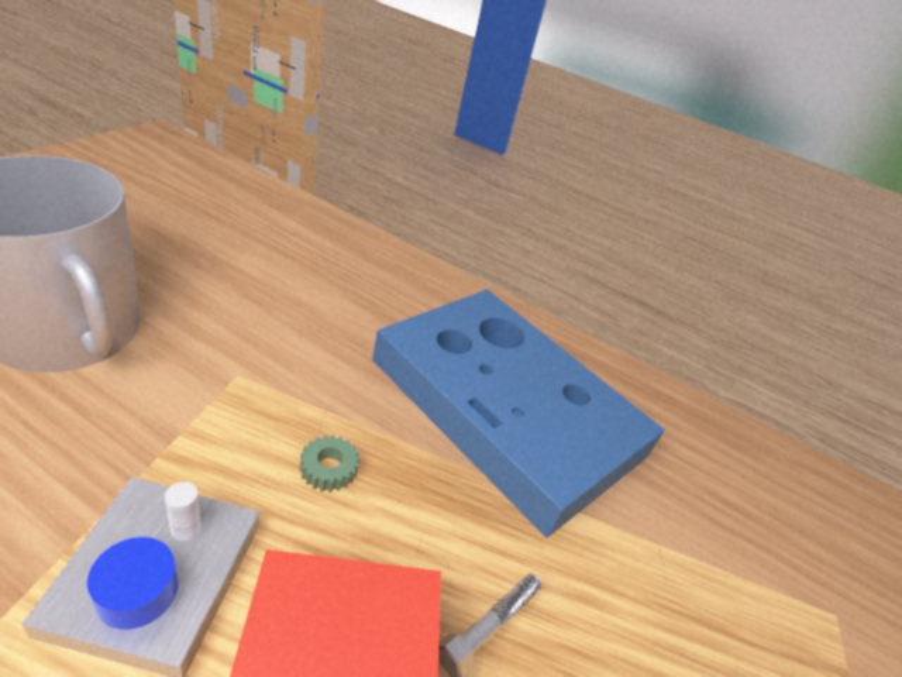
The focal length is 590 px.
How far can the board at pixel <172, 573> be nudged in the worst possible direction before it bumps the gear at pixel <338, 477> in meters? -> 0.03
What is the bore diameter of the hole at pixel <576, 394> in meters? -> 0.02
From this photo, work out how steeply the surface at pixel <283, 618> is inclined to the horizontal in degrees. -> 0
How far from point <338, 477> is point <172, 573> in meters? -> 0.10
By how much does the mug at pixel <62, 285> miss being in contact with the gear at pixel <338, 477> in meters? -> 0.12
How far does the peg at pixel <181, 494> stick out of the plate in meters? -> 0.03
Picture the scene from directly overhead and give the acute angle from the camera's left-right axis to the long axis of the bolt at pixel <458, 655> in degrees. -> 44
